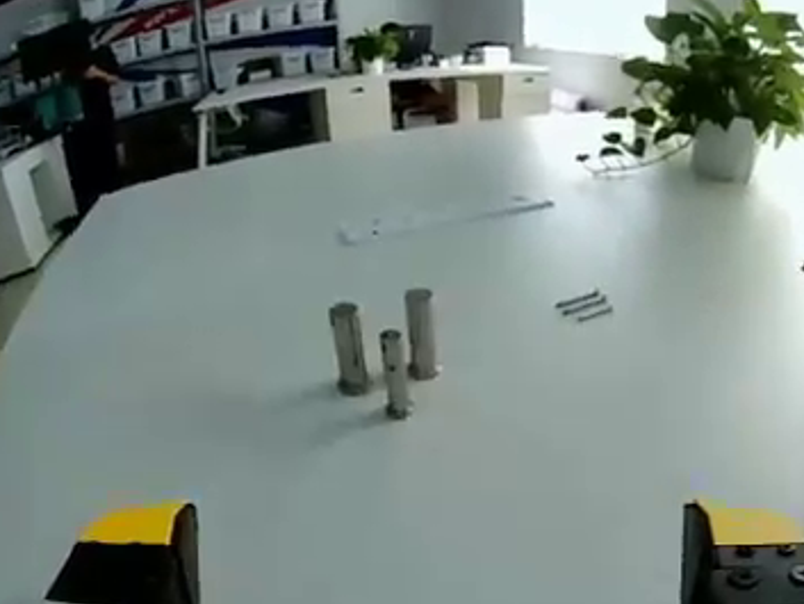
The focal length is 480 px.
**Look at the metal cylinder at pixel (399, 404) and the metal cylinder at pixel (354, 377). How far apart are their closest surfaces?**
2.7 cm.

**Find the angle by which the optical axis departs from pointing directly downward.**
59 degrees.

